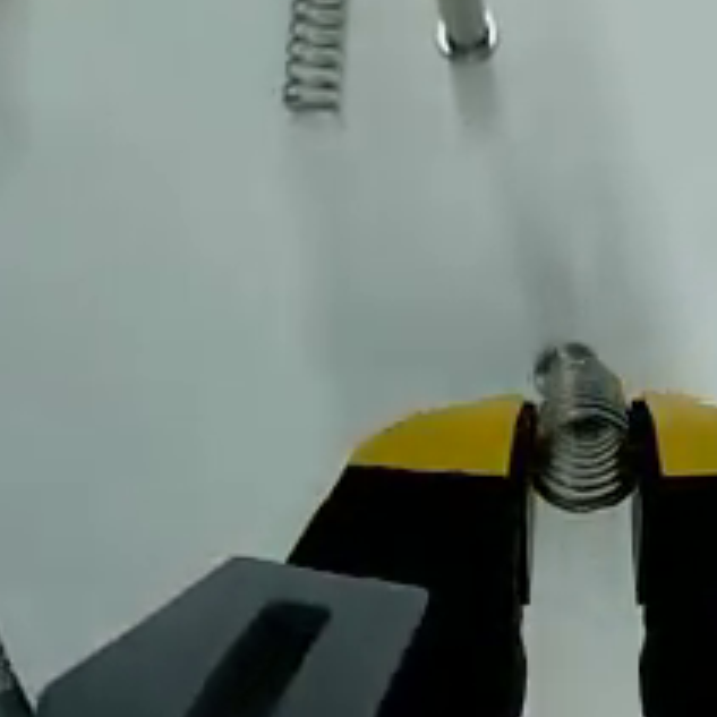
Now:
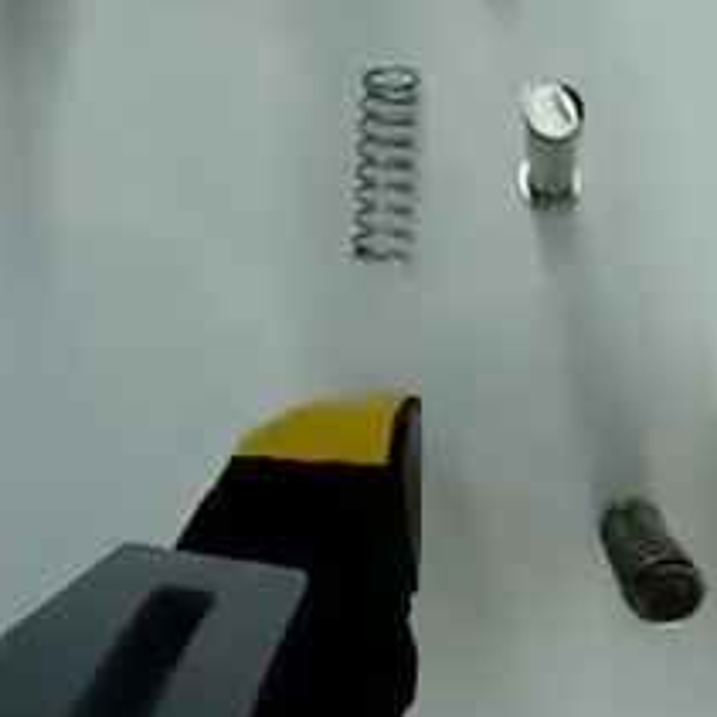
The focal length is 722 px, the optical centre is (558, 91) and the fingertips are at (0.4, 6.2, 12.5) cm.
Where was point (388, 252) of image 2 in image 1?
[317, 103]
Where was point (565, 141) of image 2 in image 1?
out of view
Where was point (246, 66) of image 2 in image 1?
out of view
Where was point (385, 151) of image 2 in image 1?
[316, 10]
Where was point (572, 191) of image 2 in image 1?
[488, 43]
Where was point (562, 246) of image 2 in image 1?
[478, 94]
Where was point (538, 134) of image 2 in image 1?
out of view
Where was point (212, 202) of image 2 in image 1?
[160, 67]
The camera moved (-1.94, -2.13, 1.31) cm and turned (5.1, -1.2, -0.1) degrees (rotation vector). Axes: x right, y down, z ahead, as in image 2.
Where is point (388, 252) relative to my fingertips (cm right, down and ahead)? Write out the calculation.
Match in image 1: (317, 103)
Lens distortion: small
Without the rotation = (317, 103) rotated by (-5.1, 1.2, 0.1) degrees = (332, 167)
Shift in y = 167 - 252 = -85 px
Pixels from centre = 167 - 91 = 76 px
Depth = (focal length * move down - pixels from centre * move ahead) / shift = (722 * (-2.13) - 76 * 1.31) / (-85) = (-1537.86 - 99.56) / (-85) = -1637.42 / (-85) = 19.3 cm
Right of the camera ≈ -4.7 cm
Down from the camera ≈ 4.5 cm
From the fingertips = (right, down, depth) - fingertips = (-4.7, 4.5, 19.3) - (0.4, 6.2, 12.5) = (-5.1, -1.7, 6.8) cm
Would the fingertips close on that exact spot? no
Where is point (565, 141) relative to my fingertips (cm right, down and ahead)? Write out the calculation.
Match in image 1: out of view, so can't triangulate
Depth ≈ 14.3 cm
Right of the camera = (x - centre x) * depth / focal length = (565 - 558) * 14.3 / 722 = 0.1 cm
Down from the camera = (y - centre y) * depth / focal length = (141 - 91) * 14.3 / 722 = 1.0 cm
From the fingertips = (right, down, depth) - fingertips = (0.1, 1.0, 14.3) - (0.4, 6.2, 12.5) = (-0.3, -5.2, 1.8) cm
Would the fingertips close on that exact spot? no
